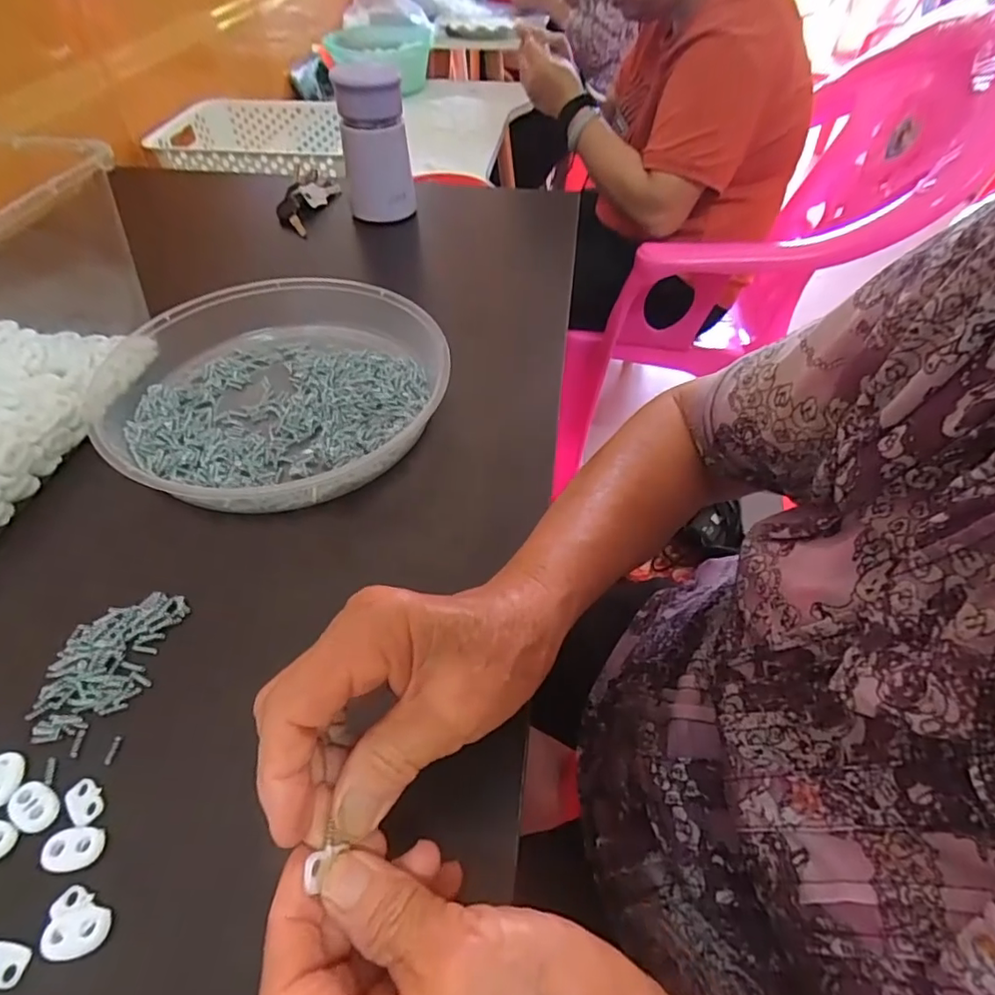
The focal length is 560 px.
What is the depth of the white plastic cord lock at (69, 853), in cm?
23.3
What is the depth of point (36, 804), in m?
0.239
